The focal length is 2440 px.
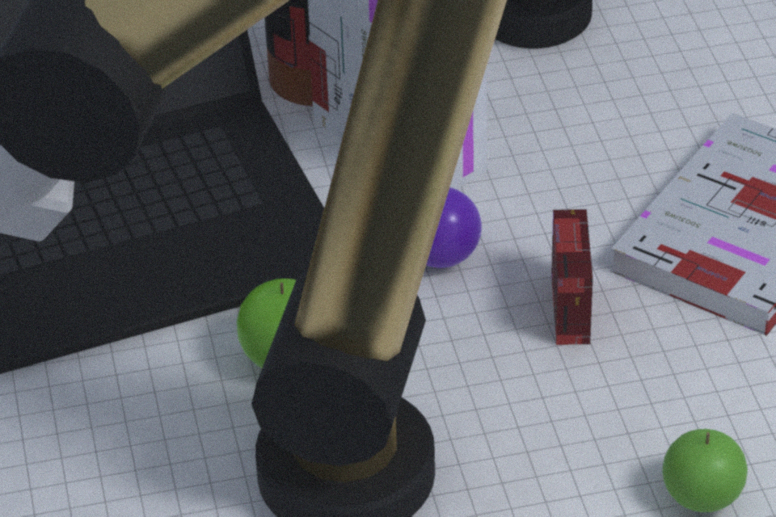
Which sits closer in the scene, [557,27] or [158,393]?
[158,393]

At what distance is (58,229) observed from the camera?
6.583ft

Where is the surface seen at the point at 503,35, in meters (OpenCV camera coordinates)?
(0.103, -0.201, 2.189)

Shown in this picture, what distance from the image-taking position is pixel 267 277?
1.955 metres

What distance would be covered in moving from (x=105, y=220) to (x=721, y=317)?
51.0 cm

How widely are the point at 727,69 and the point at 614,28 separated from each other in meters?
0.114

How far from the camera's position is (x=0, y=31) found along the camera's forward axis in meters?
2.044

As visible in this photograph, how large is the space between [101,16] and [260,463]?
1.476 ft

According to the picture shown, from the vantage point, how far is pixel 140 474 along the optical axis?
1814 mm

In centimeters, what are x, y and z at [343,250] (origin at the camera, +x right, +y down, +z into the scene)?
(-2.9, -0.5, 160.7)

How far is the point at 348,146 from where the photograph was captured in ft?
5.130

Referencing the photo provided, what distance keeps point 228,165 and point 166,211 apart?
0.248ft

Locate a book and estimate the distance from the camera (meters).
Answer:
[714, 229], 1.964 meters

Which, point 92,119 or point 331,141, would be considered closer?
point 92,119

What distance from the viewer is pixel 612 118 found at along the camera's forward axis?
211.5cm

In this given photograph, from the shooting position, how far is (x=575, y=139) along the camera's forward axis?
2.095 metres

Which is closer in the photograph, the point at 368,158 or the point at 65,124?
the point at 65,124

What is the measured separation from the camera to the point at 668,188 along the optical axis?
78.89 inches
